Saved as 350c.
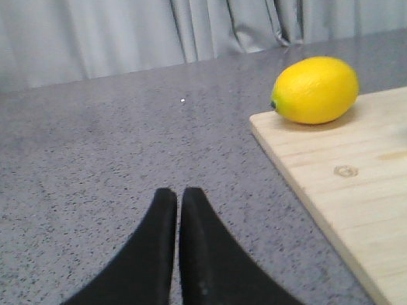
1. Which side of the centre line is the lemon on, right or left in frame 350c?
Right.
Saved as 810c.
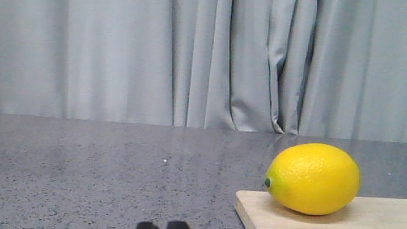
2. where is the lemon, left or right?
Right.
